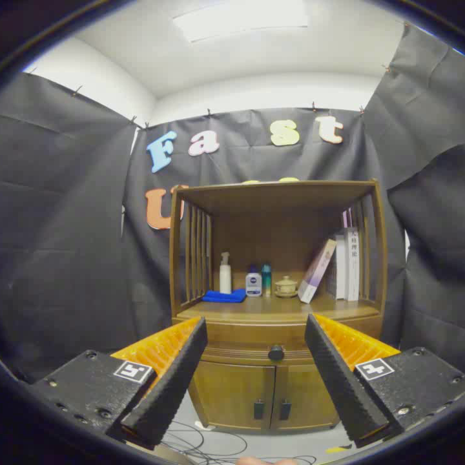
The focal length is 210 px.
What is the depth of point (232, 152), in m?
1.28
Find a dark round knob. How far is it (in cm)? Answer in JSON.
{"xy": [278, 352], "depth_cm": 40.4}
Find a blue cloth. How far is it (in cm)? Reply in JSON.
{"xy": [234, 298], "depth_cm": 68.3}
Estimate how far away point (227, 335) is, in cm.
45.9
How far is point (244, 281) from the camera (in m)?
0.83
